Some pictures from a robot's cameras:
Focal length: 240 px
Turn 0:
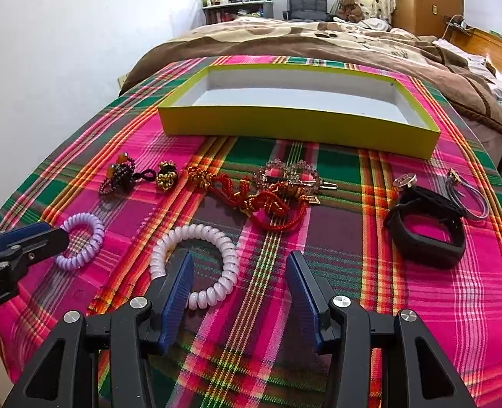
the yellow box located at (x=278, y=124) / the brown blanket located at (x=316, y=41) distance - 848 millimetres
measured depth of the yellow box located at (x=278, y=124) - 196 millimetres
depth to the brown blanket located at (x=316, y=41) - 758 millimetres
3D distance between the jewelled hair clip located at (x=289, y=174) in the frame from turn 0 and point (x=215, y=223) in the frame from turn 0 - 62 millimetres
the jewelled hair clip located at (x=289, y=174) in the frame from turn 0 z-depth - 166 millimetres
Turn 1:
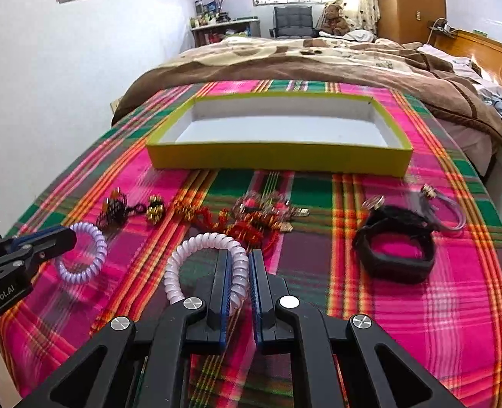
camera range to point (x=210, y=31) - 2248 millimetres
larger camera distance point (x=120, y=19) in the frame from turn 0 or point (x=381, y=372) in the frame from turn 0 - Point (x=120, y=19) in the frame from turn 0
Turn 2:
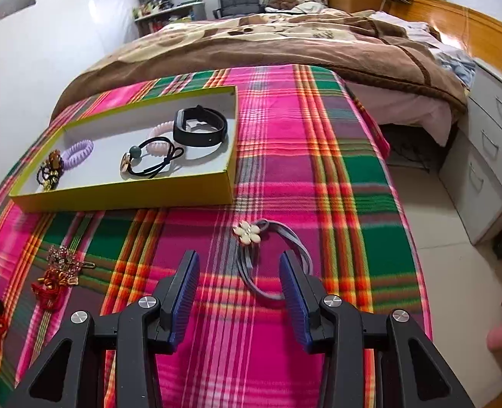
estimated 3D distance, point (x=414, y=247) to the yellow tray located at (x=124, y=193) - 220 millimetres
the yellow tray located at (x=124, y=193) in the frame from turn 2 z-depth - 164 millimetres
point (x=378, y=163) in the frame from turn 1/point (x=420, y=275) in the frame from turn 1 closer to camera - Point (x=420, y=275) in the frame from turn 1
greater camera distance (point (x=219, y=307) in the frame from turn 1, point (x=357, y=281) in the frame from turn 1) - Point (x=357, y=281) in the frame from turn 1
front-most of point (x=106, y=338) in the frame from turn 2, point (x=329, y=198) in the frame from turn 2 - Point (x=106, y=338) in the frame from turn 2
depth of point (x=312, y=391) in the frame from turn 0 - 80 millimetres
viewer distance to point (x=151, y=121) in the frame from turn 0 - 259 millimetres
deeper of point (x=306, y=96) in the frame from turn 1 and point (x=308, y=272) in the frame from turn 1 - Point (x=306, y=96) in the frame from turn 1
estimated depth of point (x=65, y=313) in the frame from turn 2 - 120 millimetres
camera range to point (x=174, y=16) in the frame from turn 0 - 1621 millimetres
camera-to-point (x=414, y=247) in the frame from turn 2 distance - 137 millimetres
